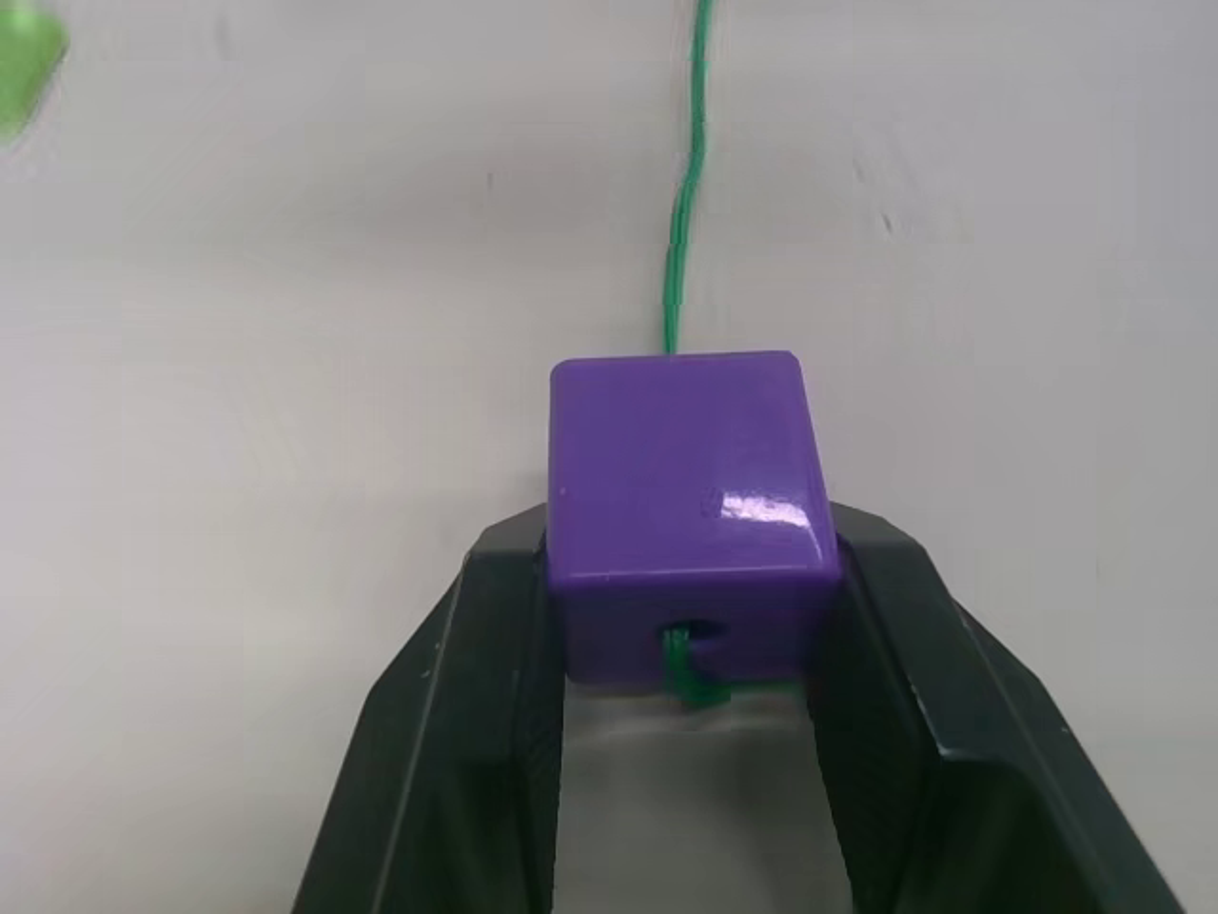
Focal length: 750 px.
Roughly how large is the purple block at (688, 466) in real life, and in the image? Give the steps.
Real span ≈ 3.5 cm
Endpoints: (684, 357), (698, 667)
Apparent span = √((698 − 684)² + (667 − 357)²) = 310 px
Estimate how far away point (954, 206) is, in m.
0.133
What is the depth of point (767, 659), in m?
0.085
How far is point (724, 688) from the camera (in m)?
0.089
